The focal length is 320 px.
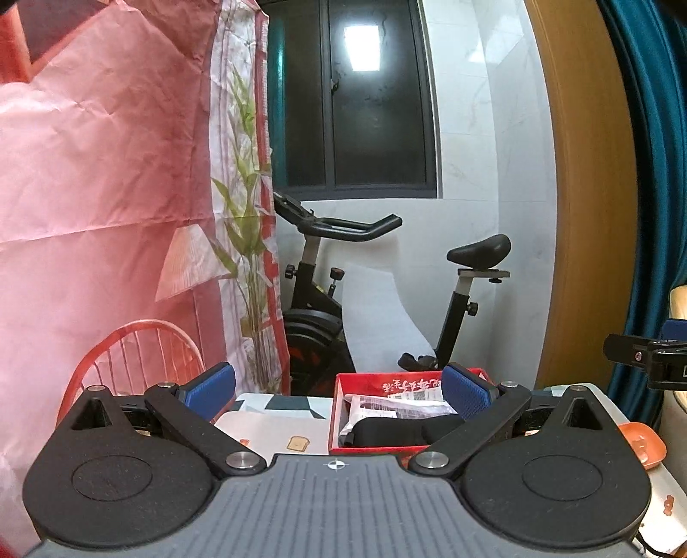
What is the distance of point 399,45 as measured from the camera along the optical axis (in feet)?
4.275

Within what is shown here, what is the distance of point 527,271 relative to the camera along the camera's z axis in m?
1.039

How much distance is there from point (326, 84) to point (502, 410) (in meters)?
1.720

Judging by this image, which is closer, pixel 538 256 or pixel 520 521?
pixel 520 521

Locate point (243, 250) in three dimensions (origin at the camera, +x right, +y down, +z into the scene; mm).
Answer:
(-249, -105, 826)

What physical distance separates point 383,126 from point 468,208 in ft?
1.888

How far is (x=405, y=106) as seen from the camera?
4.541 ft

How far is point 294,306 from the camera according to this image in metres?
1.234

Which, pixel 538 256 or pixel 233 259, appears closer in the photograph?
pixel 233 259

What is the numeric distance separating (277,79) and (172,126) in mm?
1321

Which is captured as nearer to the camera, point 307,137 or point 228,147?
point 228,147

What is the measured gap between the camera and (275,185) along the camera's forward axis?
1.586m

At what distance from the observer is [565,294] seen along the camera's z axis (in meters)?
0.768

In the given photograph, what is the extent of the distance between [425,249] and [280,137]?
3.092 ft

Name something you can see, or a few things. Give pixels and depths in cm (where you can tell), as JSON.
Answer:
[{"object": "red box", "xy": [369, 449]}, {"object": "black eye mask", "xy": [399, 430], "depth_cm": 48.7}, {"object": "desk", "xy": [275, 429], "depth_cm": 64.9}]

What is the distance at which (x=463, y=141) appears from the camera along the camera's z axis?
4.094ft

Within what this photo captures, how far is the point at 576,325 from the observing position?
78.1cm

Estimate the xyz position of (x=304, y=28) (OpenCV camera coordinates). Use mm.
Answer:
(-184, -1465, 1356)
